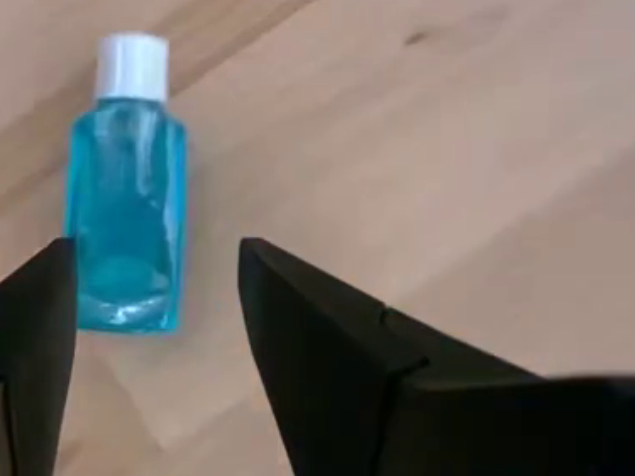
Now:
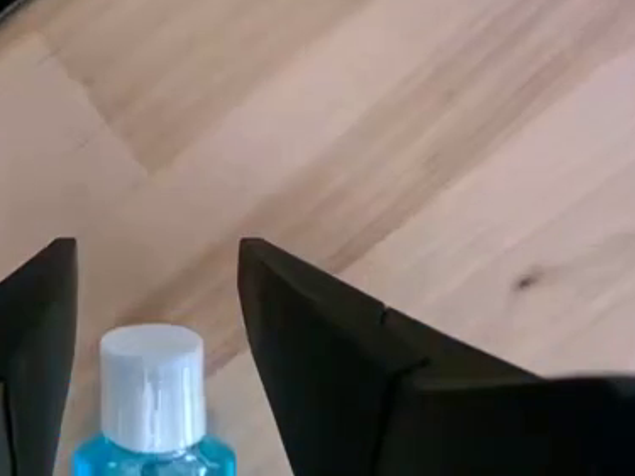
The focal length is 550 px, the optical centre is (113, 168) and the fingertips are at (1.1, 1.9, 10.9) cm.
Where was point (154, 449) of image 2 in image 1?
[127, 95]
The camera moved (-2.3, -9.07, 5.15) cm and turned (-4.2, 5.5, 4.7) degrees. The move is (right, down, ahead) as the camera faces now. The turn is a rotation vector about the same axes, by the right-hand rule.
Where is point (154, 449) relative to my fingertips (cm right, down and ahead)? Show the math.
In image 1: (127, 95)
Lens distortion: small
Without the rotation = (127, 95) rotated by (4.2, -5.5, -4.7) degrees = (66, 55)
Disparity in y = 55 - 449 = -394 px
Pixels from centre = 55 - 168 = -113 px
Depth = (focal length · move down - pixels from centre · move ahead) / disparity = (550 · (-9.07) - (-113) · 5.15) / (-394) = (-4988.5 - (-581.95)) / (-394) = -4406.55 / (-394) = 11.2 cm
Right of the camera = (x - centre x) · depth / focal length = (154 - 113) · 11.2 / 550 = 0.8 cm
Down from the camera = (y - centre y) · depth / focal length = (449 - 168) · 11.2 / 550 = 5.7 cm
Offset = (right, down, depth) - fingertips = (0.8, 5.7, 11.2) - (1.1, 1.9, 10.9) = (-0.3, 3.8, 0.3) cm
Between the fingers? no
